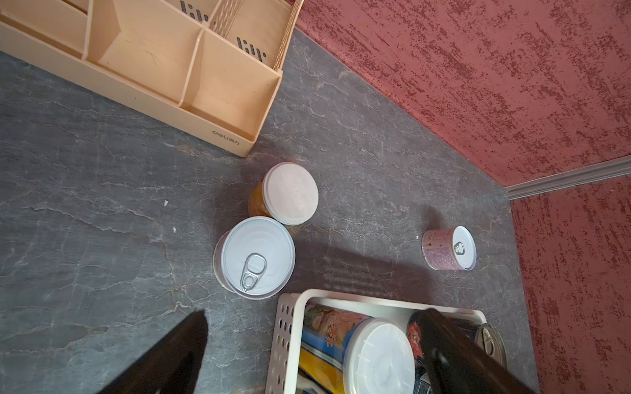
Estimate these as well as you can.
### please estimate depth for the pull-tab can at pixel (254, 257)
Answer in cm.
22.0 cm

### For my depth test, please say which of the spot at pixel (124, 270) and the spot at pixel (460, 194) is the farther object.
the spot at pixel (460, 194)

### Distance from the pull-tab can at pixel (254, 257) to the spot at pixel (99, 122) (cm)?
21.2 cm

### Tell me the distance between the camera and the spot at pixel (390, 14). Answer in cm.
40.0 cm

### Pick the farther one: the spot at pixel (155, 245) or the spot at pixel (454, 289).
the spot at pixel (454, 289)

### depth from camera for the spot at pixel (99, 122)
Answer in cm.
23.3 cm

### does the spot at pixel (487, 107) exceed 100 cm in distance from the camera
no

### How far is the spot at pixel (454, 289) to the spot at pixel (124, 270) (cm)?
55.4 cm

